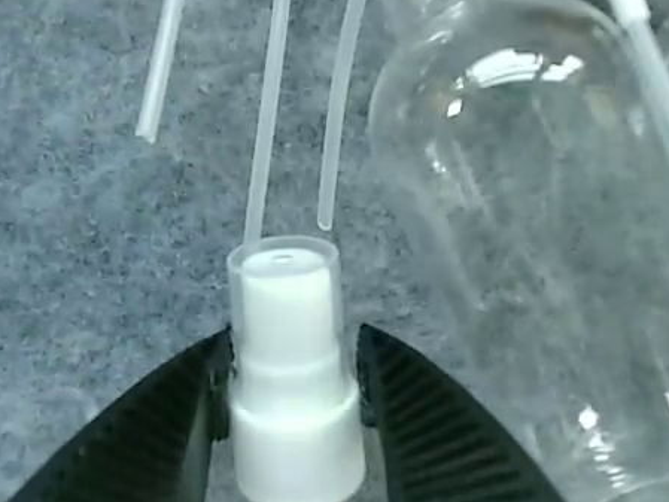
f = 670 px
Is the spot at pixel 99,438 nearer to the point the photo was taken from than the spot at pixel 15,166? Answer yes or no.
yes
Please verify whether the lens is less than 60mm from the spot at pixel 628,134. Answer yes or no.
no
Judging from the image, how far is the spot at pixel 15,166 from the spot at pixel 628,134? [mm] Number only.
119
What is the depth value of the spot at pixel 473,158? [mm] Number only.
131
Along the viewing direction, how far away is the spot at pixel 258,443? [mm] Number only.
113
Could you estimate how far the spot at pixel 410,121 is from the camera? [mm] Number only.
131
